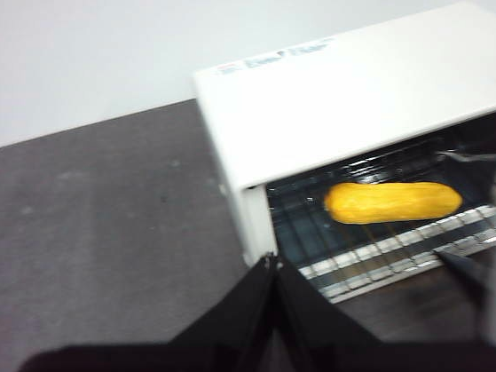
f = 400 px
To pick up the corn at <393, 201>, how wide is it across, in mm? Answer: For the corn at <393, 201>, the width is 38 millimetres.
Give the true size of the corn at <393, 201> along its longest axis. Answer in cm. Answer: Along its longest axis, the corn at <393, 201> measures 14 centimetres.
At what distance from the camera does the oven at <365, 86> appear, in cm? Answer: In camera coordinates, the oven at <365, 86> has a depth of 38 centimetres.
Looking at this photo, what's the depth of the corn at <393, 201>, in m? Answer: The corn at <393, 201> lies at roughly 0.39 metres from the camera.
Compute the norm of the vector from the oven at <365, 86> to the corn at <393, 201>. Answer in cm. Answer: Taking depth into account, the oven at <365, 86> and the corn at <393, 201> are 11 centimetres apart.
